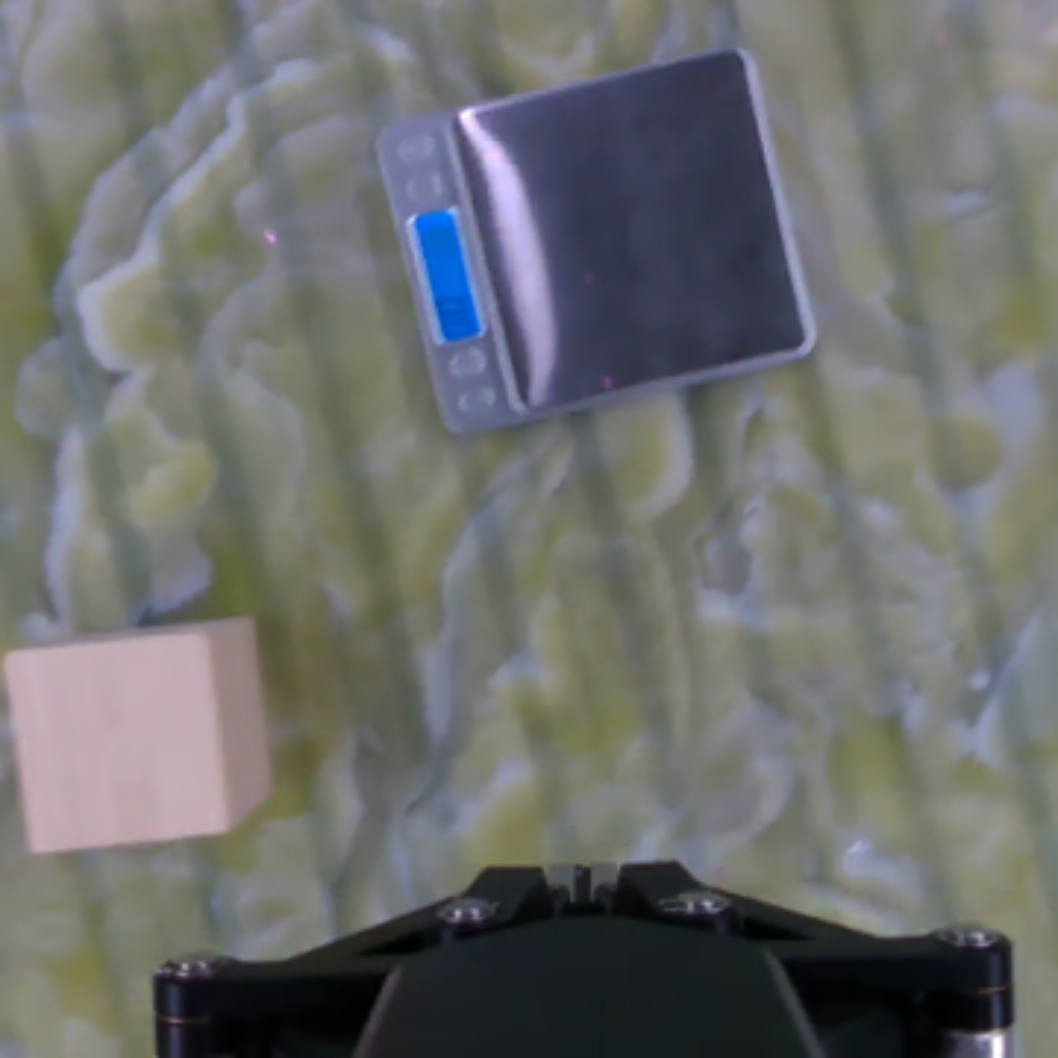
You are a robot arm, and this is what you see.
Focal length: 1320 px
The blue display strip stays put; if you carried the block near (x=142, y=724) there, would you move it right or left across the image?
Right.
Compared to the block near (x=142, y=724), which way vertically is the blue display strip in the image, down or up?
Up.
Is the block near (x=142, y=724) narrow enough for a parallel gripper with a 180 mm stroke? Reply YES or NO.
YES.
